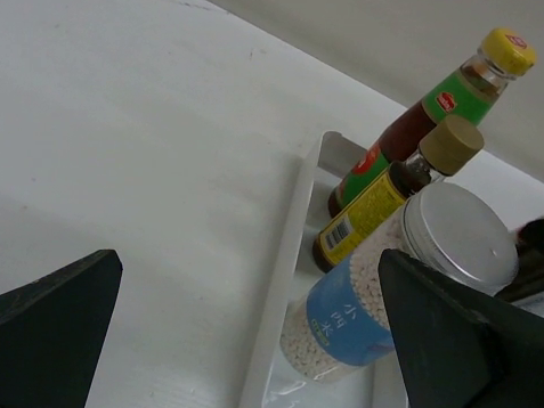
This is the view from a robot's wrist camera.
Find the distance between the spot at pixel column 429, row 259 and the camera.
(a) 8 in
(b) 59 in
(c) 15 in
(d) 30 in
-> a
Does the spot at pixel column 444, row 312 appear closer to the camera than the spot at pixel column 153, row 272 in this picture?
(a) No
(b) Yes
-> b
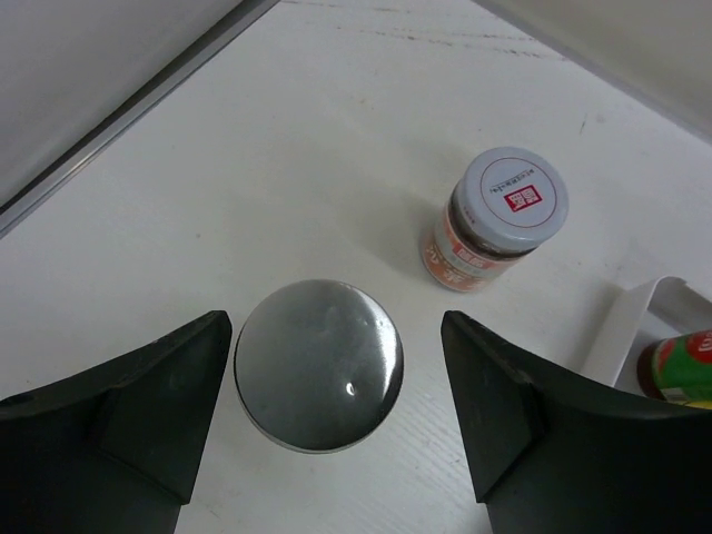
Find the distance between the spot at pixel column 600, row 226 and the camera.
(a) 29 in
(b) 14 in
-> b
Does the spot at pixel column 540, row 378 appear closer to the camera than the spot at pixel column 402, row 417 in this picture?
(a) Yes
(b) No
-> a
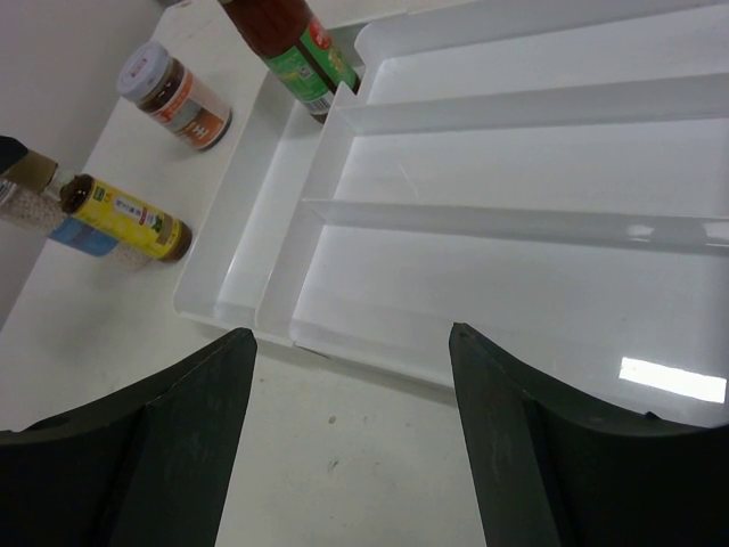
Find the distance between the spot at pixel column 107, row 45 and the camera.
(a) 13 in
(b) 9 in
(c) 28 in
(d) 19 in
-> c
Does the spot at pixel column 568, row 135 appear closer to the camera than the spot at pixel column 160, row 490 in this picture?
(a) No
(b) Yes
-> a
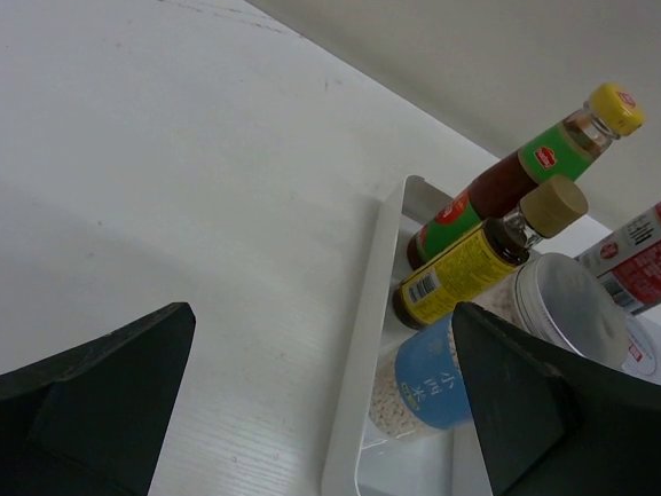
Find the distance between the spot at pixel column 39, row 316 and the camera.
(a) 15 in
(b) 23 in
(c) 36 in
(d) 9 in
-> d
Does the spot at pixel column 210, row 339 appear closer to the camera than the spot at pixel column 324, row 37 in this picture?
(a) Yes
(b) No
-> a
